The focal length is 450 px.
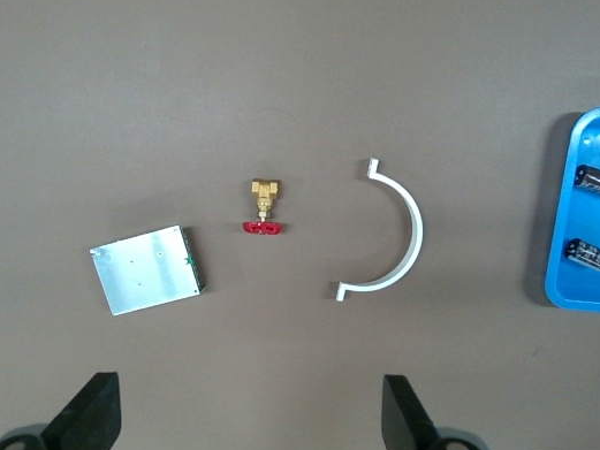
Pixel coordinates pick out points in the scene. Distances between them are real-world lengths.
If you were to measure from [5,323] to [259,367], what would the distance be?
1.276 feet

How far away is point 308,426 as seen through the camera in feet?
2.19

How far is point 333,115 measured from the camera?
1.973ft

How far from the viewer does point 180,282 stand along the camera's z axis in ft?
1.96

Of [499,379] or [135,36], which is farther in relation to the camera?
[499,379]

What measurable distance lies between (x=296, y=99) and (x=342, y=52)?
0.09 m

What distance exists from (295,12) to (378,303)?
0.41 metres

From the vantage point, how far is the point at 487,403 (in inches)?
26.08

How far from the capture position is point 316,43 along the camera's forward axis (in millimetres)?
587

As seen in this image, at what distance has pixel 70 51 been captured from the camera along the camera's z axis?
1.926 ft

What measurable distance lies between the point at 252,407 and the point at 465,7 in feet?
2.06

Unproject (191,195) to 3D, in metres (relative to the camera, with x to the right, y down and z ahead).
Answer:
(-0.151, -0.042, 0.617)

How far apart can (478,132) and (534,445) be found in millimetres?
471

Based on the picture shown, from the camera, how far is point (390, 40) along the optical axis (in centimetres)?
58.7

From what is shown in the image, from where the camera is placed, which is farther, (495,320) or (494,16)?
(495,320)

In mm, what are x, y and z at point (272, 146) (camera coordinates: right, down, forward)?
(-38, -106, 607)

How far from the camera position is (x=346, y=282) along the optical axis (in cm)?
63.5

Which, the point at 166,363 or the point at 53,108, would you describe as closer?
the point at 53,108

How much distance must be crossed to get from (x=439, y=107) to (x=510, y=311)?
30.3 cm

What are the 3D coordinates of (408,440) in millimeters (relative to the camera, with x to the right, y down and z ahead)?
(29, 58, 119)

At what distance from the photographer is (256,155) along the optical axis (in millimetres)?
609
